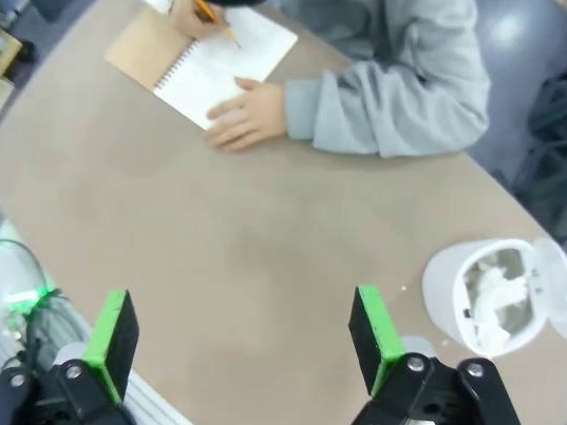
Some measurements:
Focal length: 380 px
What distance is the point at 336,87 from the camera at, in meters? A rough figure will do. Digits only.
0.50
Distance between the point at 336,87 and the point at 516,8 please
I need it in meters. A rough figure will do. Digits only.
1.69
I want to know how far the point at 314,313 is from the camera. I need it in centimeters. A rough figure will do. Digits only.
54
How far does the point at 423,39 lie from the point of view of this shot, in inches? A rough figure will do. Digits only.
19
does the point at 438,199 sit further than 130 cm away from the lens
no
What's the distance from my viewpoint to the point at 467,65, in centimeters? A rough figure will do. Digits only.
46
